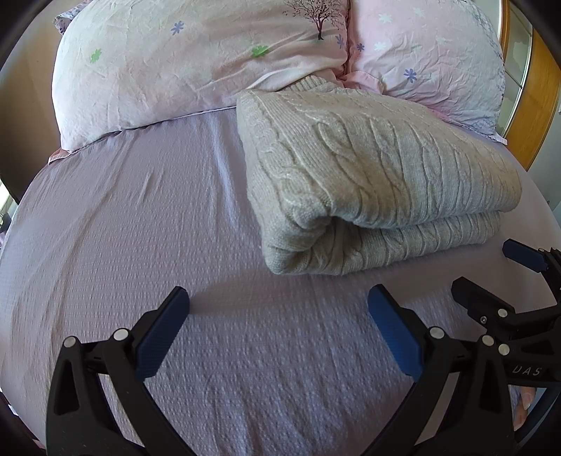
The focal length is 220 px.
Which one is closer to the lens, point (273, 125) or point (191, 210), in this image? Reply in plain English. Pretty sure it's point (273, 125).
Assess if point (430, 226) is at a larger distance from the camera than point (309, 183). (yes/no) Yes.
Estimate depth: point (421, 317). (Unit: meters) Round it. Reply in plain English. 0.10 m.
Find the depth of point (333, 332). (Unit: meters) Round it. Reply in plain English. It's roughly 0.10 m from the lens.
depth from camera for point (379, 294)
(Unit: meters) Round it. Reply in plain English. Roughly 0.10 m from the viewpoint.
